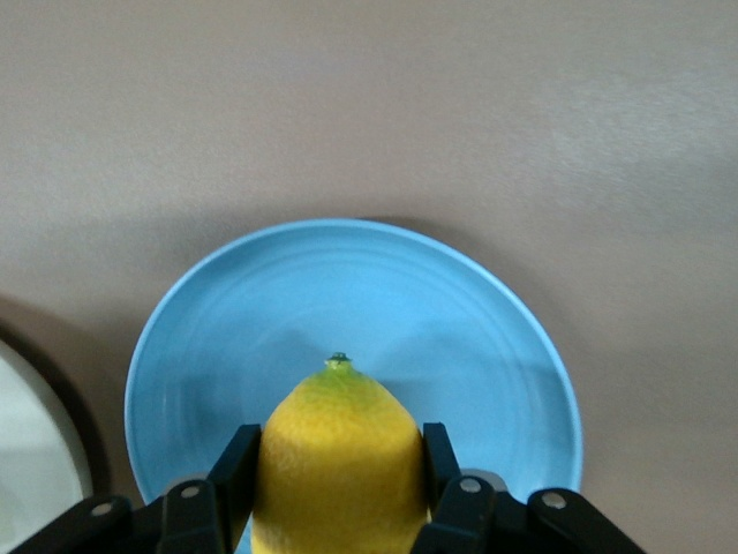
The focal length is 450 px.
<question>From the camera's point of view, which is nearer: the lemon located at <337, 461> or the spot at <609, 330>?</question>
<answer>The lemon located at <337, 461> is in front.</answer>
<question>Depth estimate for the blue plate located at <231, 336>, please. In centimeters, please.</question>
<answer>19.6 centimeters, roughly.</answer>
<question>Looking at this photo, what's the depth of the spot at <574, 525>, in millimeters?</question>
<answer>Around 96 millimeters.</answer>
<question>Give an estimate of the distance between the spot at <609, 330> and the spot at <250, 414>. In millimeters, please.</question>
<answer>163 millimeters</answer>
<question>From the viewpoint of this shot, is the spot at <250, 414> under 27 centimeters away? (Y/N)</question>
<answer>Y</answer>
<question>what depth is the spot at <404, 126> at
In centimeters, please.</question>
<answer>Estimated at 18.4 centimeters.</answer>
